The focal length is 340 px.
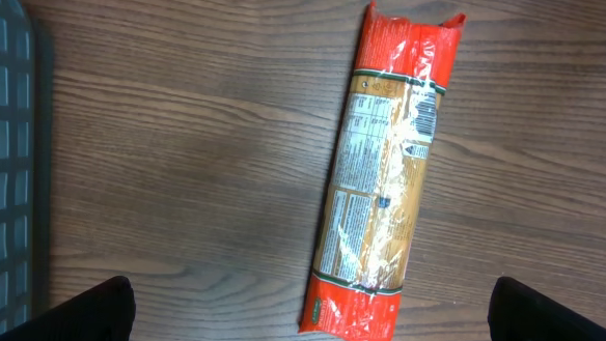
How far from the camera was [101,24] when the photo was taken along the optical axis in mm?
300

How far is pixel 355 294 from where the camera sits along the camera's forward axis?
11.35 inches

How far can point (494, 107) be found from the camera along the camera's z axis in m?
0.320

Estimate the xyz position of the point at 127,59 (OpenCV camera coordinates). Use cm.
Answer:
(-15.8, -10.0, 30.3)

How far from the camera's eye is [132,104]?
1.006 feet

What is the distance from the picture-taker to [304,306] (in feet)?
1.076

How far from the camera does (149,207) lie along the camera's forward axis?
12.40 inches

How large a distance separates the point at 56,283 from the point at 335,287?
265 millimetres

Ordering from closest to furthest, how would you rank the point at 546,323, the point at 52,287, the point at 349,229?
the point at 546,323
the point at 349,229
the point at 52,287

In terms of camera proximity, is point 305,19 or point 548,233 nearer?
point 305,19

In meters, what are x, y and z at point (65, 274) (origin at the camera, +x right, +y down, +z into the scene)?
(-0.226, 0.099, 0.317)

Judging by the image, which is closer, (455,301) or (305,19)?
(305,19)

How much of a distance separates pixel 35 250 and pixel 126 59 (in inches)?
7.72

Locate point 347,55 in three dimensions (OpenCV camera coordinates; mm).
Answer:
(40, -105, 310)

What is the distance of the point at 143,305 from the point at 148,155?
0.145 meters

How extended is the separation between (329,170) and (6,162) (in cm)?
24.6

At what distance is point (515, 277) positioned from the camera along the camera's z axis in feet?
1.097

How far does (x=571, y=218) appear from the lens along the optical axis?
0.332 meters

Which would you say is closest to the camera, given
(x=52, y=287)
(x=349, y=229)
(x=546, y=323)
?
(x=546, y=323)

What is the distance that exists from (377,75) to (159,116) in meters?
0.197

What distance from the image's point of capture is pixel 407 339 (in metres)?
0.335

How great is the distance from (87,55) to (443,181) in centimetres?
34.8

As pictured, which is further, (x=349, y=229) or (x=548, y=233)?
(x=548, y=233)
